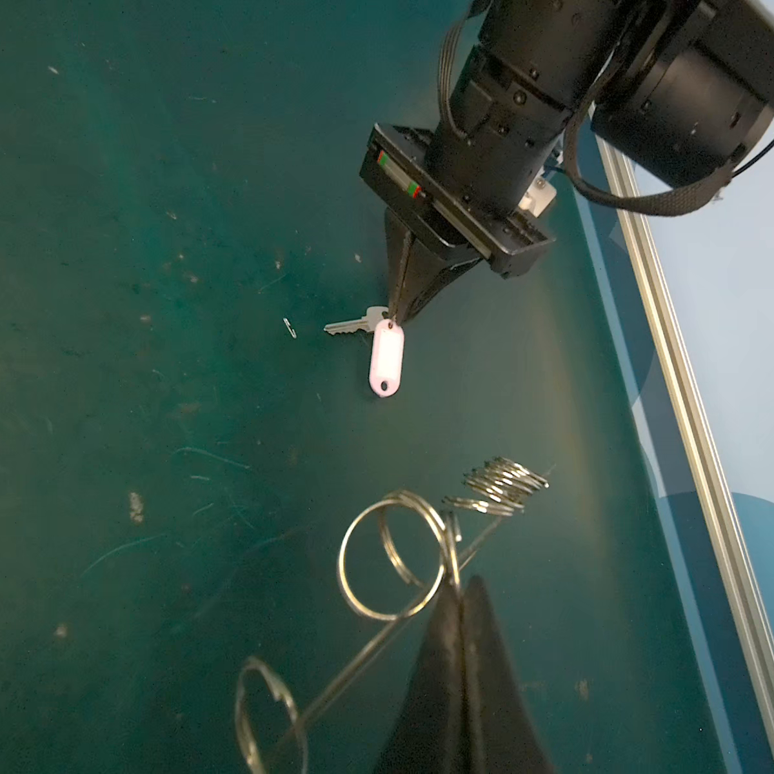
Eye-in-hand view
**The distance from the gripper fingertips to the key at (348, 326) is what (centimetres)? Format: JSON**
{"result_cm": 21}

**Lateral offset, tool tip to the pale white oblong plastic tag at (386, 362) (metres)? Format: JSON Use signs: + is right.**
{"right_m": -0.04}

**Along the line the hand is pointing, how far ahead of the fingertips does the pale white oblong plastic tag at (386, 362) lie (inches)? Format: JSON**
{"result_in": 8}

